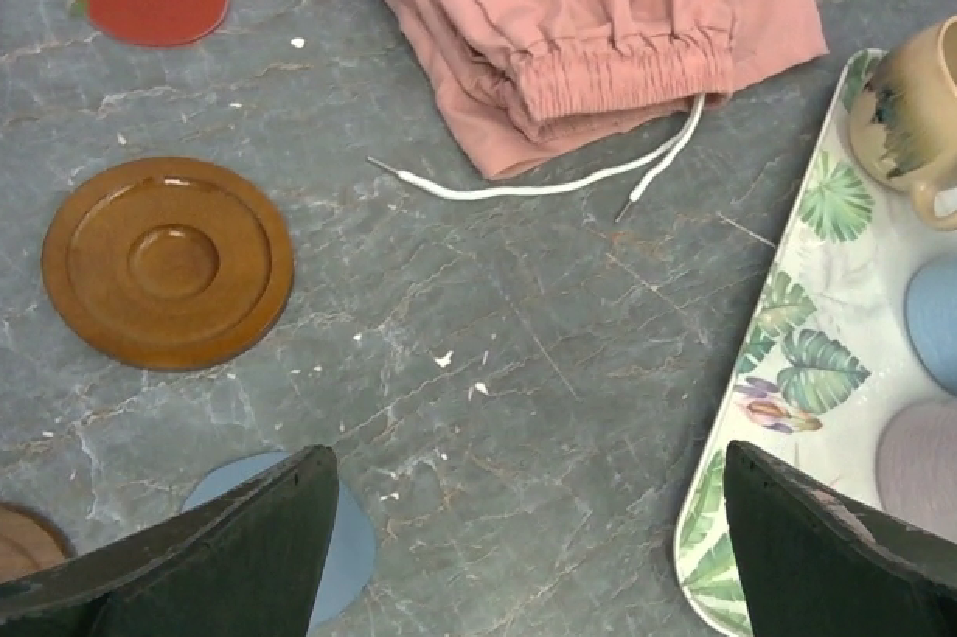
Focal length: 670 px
If the gripper were to line up with the beige mug at pixel (948, 101), would it shift left or right?
Answer: right
My fingers vs the red coaster at pixel (165, 31): how far apart, left to right, in m? Positive means left.
Answer: +0.196
Find the left/right offset of the brown coaster at pixel (165, 260) relative to the tips of the gripper. Use m. Positive means left.
Answer: +0.177
Would the hand remain short of the beige mug at pixel (948, 101) following a 0.1 meters forward move along its axis?
Answer: Yes.
